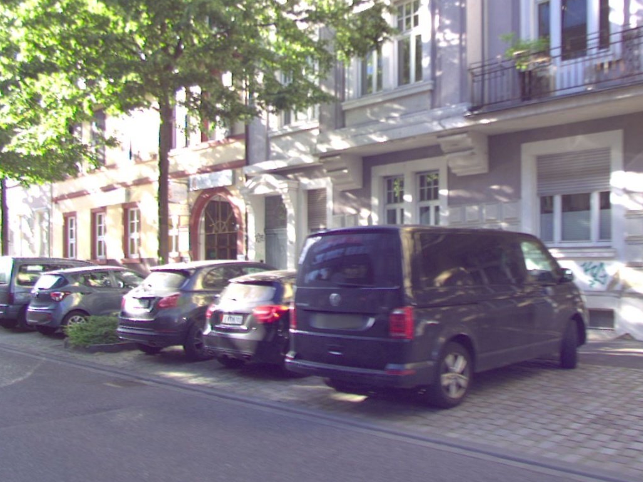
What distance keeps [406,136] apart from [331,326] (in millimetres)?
8053

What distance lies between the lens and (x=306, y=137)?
17.6m

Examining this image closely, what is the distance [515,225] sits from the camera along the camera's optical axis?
12779mm

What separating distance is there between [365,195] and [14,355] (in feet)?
27.8

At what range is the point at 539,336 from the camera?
7.59 meters

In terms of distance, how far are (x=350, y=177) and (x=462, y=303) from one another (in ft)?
31.1

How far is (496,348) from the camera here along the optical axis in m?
7.04

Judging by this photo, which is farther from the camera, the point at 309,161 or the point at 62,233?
the point at 62,233

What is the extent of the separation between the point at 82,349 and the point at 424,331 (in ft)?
25.9

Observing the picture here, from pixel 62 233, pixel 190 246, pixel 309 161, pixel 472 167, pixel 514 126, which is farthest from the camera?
pixel 62 233

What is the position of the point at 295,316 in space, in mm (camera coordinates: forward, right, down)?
(7154, -290, 839)

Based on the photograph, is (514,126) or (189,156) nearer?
(514,126)

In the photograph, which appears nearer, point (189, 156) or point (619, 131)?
point (619, 131)

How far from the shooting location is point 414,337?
6005 millimetres

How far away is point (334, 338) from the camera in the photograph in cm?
655

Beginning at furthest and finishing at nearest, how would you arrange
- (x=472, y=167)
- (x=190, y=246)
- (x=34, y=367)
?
(x=190, y=246), (x=472, y=167), (x=34, y=367)

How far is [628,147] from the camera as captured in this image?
36.8 ft

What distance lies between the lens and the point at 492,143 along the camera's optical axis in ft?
43.6

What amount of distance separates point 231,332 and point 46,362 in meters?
4.66

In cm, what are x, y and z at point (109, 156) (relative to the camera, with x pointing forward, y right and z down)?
(2588, -846, -327)

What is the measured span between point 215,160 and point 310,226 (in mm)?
4872

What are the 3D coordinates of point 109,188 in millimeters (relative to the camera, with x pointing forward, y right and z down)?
(25799, -8452, -2012)

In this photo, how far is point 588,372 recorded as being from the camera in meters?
8.45
